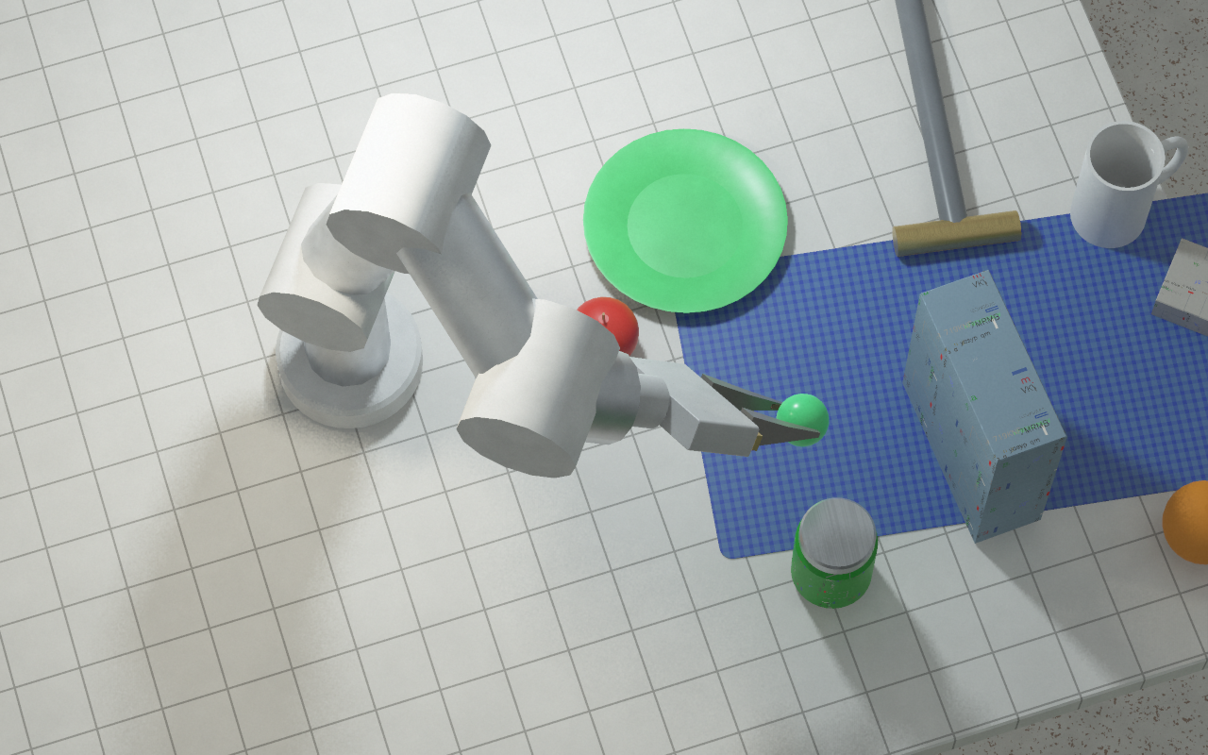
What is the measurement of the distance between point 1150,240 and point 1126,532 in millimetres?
279

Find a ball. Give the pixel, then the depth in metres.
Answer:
[805,415], 2.772 metres

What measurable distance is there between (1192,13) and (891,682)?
1.225 meters

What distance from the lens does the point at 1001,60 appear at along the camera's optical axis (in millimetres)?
3132

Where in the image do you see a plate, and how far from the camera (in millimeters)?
(685, 220), 3063 millimeters

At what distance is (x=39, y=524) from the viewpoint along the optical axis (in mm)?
2955

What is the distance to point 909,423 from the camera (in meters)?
2.990

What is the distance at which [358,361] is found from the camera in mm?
2924

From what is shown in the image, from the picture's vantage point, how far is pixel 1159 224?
3.066m

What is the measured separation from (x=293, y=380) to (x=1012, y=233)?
0.642 metres

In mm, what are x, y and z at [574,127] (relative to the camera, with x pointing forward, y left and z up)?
(3106, 27, 224)

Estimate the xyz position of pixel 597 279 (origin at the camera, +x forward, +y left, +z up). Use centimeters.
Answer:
(304.6, 0.5, 8.6)

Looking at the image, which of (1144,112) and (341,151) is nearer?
(341,151)

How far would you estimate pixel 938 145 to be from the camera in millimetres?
3068

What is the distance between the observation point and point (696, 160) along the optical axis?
3.081m

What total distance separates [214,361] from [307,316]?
23.3 centimetres

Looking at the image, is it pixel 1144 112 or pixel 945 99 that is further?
pixel 1144 112

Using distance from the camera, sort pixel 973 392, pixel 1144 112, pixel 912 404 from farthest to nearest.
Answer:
pixel 1144 112
pixel 912 404
pixel 973 392

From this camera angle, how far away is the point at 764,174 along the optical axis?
10.068 feet
